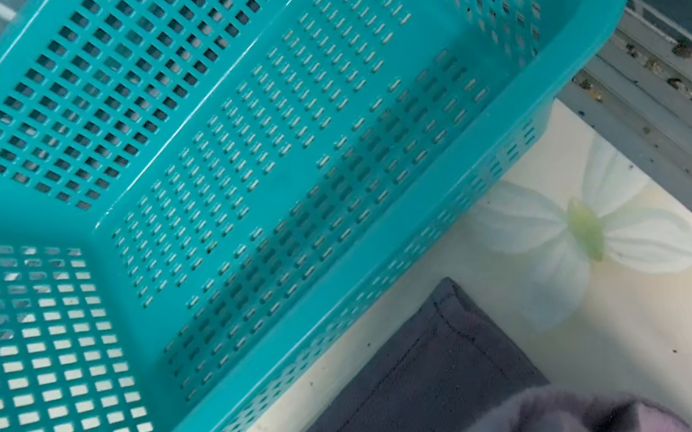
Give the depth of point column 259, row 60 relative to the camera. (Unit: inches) 14.8 in
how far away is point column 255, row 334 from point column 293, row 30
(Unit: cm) 18.9 cm
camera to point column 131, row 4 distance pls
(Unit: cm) 33.8 cm
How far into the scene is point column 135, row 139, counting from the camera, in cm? 39.2 cm
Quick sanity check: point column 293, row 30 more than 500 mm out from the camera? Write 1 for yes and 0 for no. 0
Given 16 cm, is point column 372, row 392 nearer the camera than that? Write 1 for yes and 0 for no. 0
